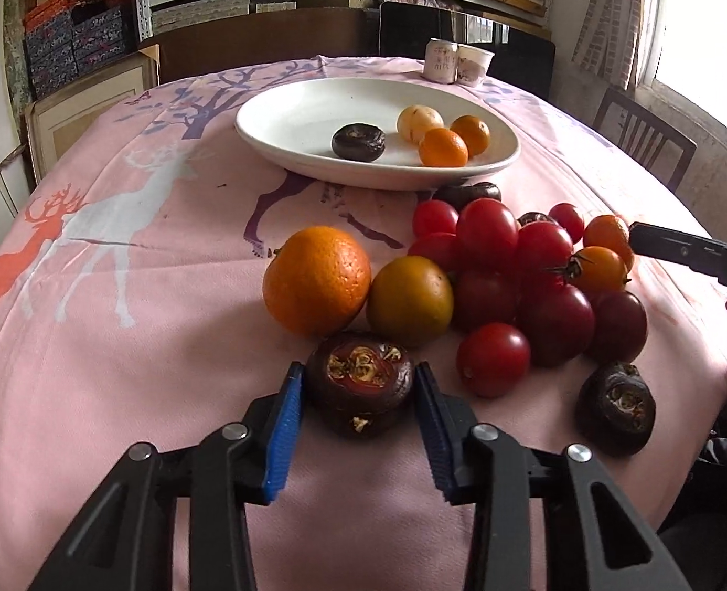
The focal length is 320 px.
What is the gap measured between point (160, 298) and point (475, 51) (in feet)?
2.15

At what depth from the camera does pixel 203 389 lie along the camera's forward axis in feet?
0.39

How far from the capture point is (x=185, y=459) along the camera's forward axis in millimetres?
69

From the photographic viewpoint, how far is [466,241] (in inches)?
5.33

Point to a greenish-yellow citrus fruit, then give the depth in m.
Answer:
(409, 299), 0.119 m

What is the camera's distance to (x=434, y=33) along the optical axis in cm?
204.8

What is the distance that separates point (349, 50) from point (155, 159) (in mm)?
1160

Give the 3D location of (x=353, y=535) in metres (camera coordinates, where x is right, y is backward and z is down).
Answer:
(-0.003, -0.085, 0.079)

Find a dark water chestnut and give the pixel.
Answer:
(360, 385)

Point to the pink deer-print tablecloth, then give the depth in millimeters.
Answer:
[117,367], 116 millimeters

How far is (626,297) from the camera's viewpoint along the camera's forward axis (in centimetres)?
12.2

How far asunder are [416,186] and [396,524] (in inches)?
7.17

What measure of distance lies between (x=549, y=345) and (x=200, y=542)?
14.1cm

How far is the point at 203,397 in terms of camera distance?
0.381 feet

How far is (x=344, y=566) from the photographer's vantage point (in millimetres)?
76

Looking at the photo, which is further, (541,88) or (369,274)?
(541,88)

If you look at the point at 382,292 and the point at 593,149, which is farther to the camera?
the point at 593,149

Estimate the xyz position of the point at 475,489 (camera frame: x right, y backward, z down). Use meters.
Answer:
(0.027, -0.063, 0.046)

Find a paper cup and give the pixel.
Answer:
(475, 65)

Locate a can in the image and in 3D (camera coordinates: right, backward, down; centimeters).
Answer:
(440,61), at (14.8, -48.4, -44.5)

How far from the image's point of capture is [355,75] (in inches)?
19.26

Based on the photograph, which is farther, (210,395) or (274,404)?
(210,395)

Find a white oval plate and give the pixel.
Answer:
(280, 120)
